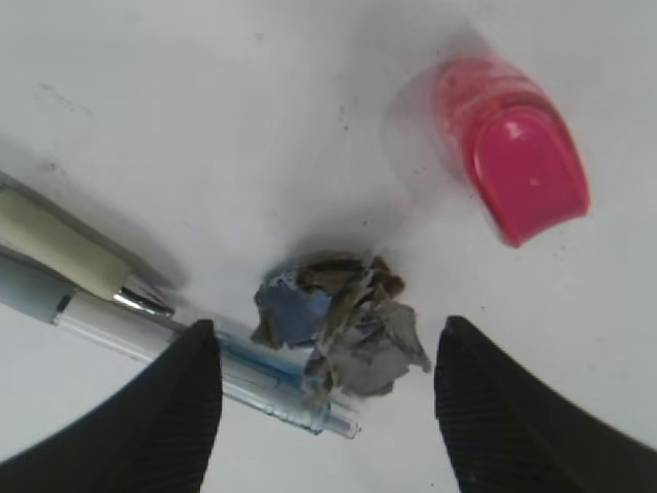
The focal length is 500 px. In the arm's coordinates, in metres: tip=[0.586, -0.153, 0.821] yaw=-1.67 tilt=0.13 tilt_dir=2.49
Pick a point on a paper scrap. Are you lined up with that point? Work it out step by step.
Paper scrap: pixel (338, 323)
Where the gripper would land: (325, 332)
Offset right in the image ≈ 0.004 m
Offset up in the image ≈ 0.003 m
Image right, in the arm's axes = (cos(yaw), sin(yaw)) = (cos(-1.67), sin(-1.67)) = (-0.099, -0.995)
Image up, in the arm's axes = (-sin(yaw), cos(yaw)) = (0.995, -0.099)
Move = offset right × image right + offset up × image up = 0.004 × (-0.099, -0.995) + 0.003 × (0.995, -0.099) = (0.003, -0.004) m
New position = tip + move = (0.586, -0.153) + (0.003, -0.004) = (0.589, -0.157) m
Length of the move = √(0.003² + (-0.004)²) = 0.005 m
Lined up (within 0.02 m)? 0.005 < 0.02, so yes
